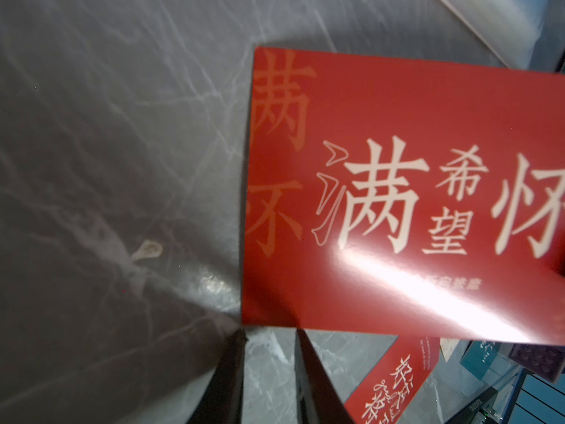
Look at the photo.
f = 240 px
> How far off is the spot at pixel 472,248 from whoever took this picture? Measure in cm. No need to be exact.
9 centimeters
> Need depth of the spot at pixel 442,44 from the camera. Measure in cm. No need to be exact.
12 centimeters
> Report the depth value at the spot at pixel 162,243. Measure in cm. No need to be exact.
7 centimeters
> Please tell me whether the spot at pixel 441,18 or the spot at pixel 465,71 is farther from the camera.
the spot at pixel 441,18
> how far away is the spot at pixel 416,70 from the camera in this shot
Measure in cm. No need to be exact.
8 centimeters
